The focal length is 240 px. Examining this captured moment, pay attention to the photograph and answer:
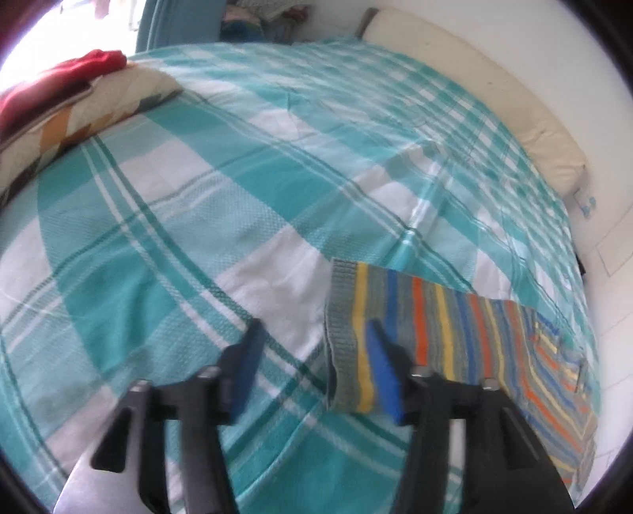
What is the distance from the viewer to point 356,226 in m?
0.211

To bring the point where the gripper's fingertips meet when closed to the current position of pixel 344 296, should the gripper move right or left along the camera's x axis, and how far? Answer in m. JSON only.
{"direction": "right", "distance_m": 0.022}

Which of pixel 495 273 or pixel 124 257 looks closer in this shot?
pixel 124 257

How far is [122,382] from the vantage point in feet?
0.304

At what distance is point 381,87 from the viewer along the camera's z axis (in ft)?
2.387

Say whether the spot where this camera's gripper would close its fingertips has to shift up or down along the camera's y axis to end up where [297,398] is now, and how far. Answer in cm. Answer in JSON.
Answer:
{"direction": "down", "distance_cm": 4.2}

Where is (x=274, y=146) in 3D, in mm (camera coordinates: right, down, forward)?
(-43, -128, 247)

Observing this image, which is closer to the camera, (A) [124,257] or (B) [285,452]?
(B) [285,452]

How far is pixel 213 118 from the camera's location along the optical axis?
0.254 metres

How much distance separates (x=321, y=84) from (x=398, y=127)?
0.220 meters

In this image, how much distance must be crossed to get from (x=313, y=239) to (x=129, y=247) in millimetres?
140

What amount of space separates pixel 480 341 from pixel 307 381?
0.555ft

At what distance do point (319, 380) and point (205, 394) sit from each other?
0.274ft

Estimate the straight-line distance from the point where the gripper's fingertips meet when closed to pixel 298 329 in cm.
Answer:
2.0

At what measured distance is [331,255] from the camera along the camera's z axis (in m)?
0.186

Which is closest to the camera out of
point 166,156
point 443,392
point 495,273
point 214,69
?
point 443,392

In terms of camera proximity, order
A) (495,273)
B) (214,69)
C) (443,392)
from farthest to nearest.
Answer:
(214,69), (495,273), (443,392)

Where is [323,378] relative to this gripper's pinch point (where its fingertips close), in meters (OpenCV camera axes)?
(0.006, 0.035, 0.003)

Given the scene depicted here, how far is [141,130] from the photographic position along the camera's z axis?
207 mm

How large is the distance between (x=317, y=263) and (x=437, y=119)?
889 mm

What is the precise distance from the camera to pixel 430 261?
0.218m

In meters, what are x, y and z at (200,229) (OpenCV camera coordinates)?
(-0.082, -0.024, 0.164)

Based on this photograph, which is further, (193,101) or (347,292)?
(193,101)

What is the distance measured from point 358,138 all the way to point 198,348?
0.334 m

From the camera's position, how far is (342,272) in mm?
180

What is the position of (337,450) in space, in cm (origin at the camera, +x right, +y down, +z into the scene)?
(1.4, 11.0, 11.0)

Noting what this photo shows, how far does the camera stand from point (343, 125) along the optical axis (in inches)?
13.33
